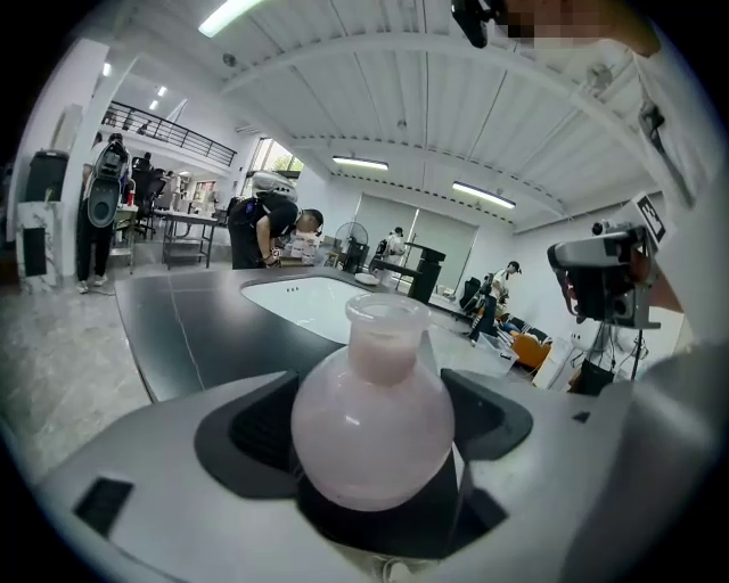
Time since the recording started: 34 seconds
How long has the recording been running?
34 seconds

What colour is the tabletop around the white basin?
Black

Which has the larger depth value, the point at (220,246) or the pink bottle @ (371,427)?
the point at (220,246)

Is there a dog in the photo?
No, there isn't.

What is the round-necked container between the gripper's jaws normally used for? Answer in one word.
Holding

